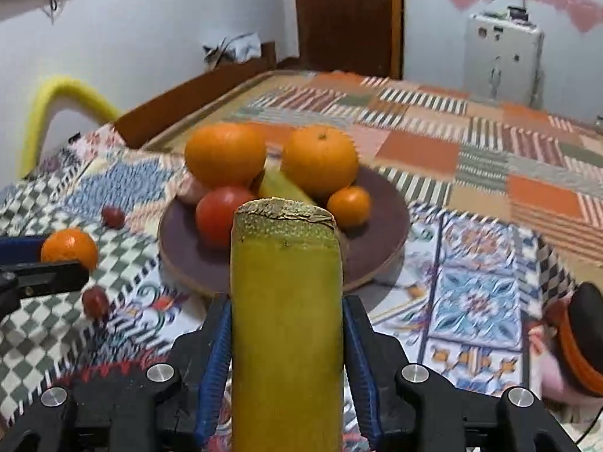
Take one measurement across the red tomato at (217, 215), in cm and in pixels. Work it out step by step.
Real size ≈ 4.4 cm
Opposite edges: (204, 241), (233, 187)
Apparent size = √((233 − 204)² + (241 − 187)²) = 61 px
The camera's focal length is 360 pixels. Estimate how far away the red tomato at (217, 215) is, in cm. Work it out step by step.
Depth = focal length × real size ÷ apparent size = 360 × 4.4 ÷ 61 = 26.0 cm
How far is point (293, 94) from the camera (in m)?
1.135
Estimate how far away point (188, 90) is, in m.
1.014
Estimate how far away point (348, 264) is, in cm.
23.9
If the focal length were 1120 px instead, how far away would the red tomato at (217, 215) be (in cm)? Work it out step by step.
Depth = focal length × real size ÷ apparent size = 1120 × 4.4 ÷ 61 = 80.8 cm
